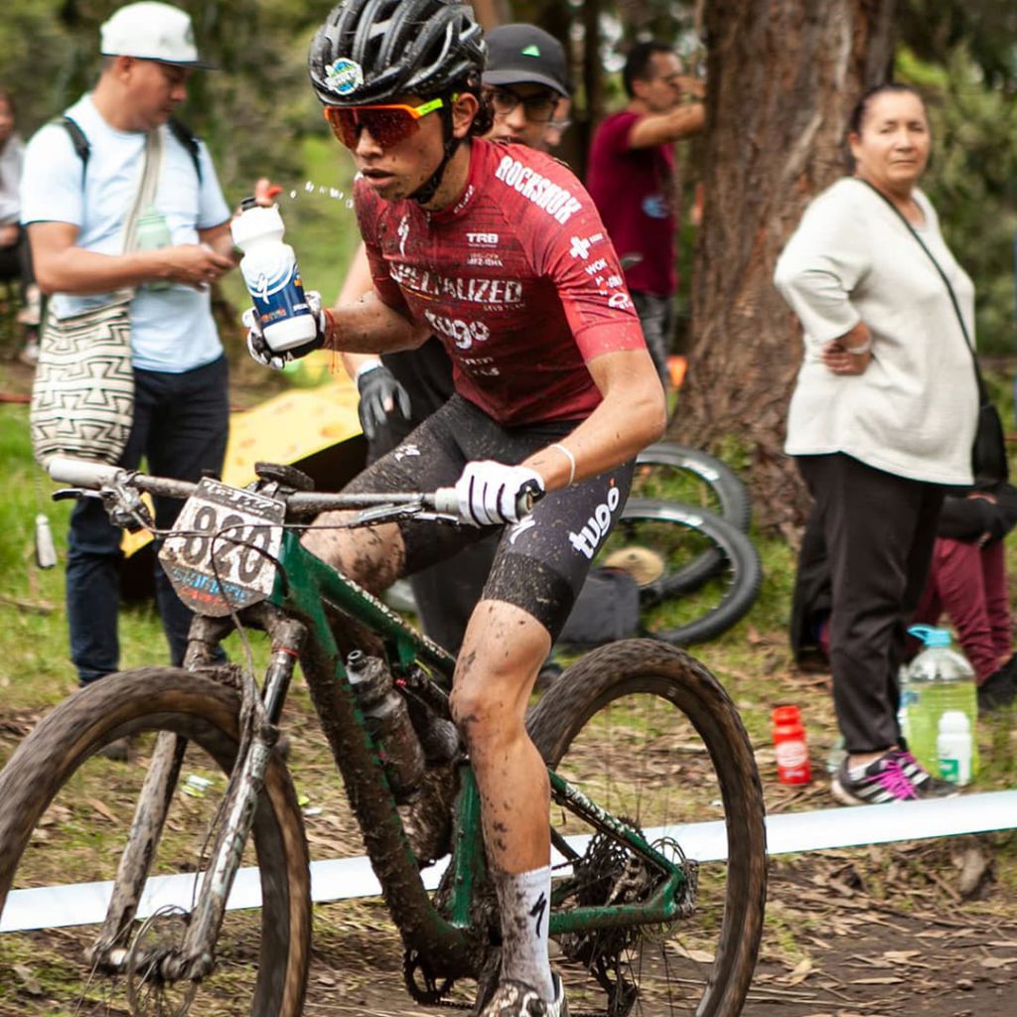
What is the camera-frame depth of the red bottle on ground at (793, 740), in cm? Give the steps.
Edges: (784, 705), (796, 785)
Actual size parallel to the image plane: about 28.9 cm
Apparent size = sqrt((796 - 784)^2 + (785 - 705)^2) = 81 px
Focal length: about 3510 px
Depth = focal length * actual size / apparent size = 3510 * 28.9 / 81 = 1252.3 cm
